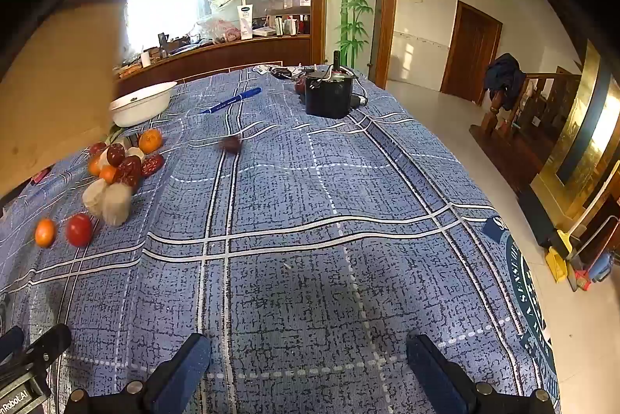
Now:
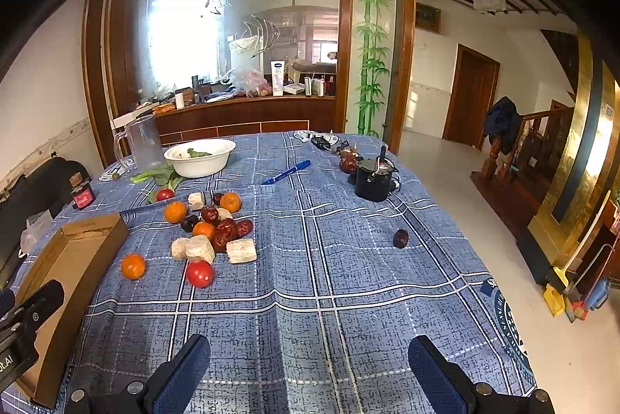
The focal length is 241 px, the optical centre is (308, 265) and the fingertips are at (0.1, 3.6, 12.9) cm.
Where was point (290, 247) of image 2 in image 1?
[196, 178]
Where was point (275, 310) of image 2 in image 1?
[141, 261]
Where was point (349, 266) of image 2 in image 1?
[263, 192]
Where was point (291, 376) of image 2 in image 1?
[139, 361]
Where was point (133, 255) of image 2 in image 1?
[48, 218]
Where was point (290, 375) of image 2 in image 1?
[138, 359]
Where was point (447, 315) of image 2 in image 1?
[421, 272]
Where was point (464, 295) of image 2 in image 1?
[455, 236]
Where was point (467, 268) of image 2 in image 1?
[460, 196]
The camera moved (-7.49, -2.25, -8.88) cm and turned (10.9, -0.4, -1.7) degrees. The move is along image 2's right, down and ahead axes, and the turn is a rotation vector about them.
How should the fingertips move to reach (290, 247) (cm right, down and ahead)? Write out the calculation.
In image 1: (196, 178)
Lens distortion: too large to triangulate
Depth by eye ~ 28.8 cm
Right of the camera = (x - centre x) * depth / focal length = (290 - 308) * 28.8 / 241 = -2.2 cm
Down from the camera = (y - centre y) * depth / focal length = (247 - 265) * 28.8 / 241 = -2.2 cm
From the fingertips = (right, down, depth) - fingertips = (-2.2, -2.2, 28.8) - (0.1, 3.6, 12.9) = (-2.3, -5.8, 15.9) cm
Is that point where the fingertips would close? no
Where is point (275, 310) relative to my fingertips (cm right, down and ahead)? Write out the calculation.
In image 1: (141, 261)
Lens distortion: too large to triangulate
Depth by eye ~ 21.4 cm
Right of the camera = (x - centre x) * depth / focal length = (275 - 308) * 21.4 / 241 = -2.9 cm
Down from the camera = (y - centre y) * depth / focal length = (310 - 265) * 21.4 / 241 = 4.0 cm
From the fingertips = (right, down, depth) - fingertips = (-2.9, 4.0, 21.4) - (0.1, 3.6, 12.9) = (-3.0, 0.4, 8.5) cm
Is that point where the fingertips would close? no
